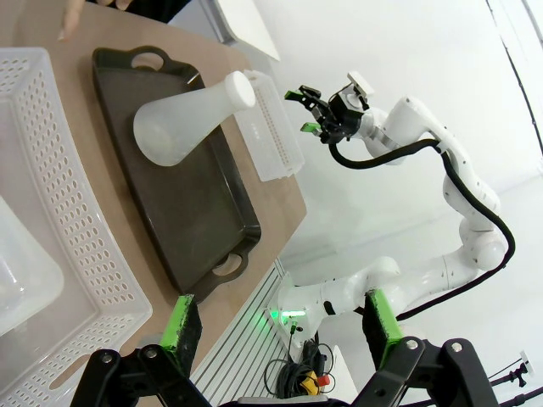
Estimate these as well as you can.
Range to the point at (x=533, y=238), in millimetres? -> 1357 millimetres or so.
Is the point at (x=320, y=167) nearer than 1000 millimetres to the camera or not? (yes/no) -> no
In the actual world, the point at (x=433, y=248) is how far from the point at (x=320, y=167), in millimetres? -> It's about 858 millimetres.
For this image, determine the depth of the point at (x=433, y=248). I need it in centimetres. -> Maybe 168.9 centimetres.
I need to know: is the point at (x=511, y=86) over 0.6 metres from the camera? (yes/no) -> yes
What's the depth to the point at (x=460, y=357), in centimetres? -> The camera is 7.7 centimetres from the point at (x=460, y=357).
